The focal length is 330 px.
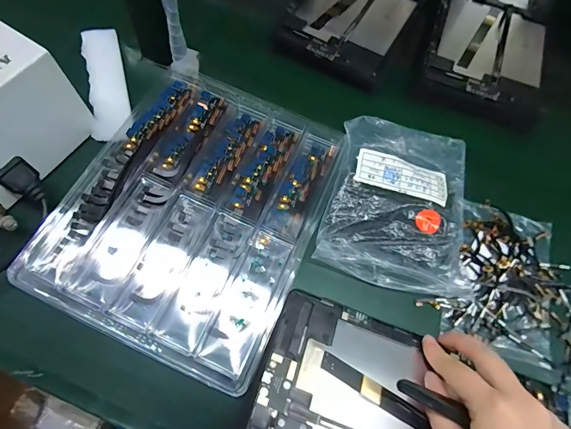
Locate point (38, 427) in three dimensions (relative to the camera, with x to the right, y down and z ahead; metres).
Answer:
(-0.561, 0.482, 0.724)

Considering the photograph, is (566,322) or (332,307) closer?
(332,307)

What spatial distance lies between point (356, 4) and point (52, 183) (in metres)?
0.442

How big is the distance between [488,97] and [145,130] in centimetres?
39.9

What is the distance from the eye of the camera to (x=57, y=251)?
29.5 cm

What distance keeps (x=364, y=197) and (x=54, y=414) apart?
2.872 feet

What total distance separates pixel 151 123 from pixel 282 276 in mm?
208

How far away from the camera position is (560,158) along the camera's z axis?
1.304 feet

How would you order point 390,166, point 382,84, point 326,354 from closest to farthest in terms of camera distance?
point 326,354, point 390,166, point 382,84

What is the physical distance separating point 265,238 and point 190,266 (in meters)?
0.074

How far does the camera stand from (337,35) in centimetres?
42.5

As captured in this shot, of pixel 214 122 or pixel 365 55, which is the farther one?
pixel 365 55

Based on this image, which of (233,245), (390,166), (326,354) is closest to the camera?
(326,354)

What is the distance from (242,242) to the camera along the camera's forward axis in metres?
0.309

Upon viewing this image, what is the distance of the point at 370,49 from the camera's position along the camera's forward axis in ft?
1.382

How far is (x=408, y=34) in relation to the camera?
43.9 centimetres

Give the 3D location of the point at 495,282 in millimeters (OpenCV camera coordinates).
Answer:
(204, 66, 331)

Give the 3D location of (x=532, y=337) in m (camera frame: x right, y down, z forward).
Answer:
(0.227, 0.113, 0.316)

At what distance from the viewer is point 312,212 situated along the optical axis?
0.335 m

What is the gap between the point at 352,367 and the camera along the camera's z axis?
265 millimetres

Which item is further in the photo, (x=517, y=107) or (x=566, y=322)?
(x=517, y=107)

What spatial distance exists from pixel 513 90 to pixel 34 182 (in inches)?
21.07

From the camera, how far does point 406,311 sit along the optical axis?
1.053 feet
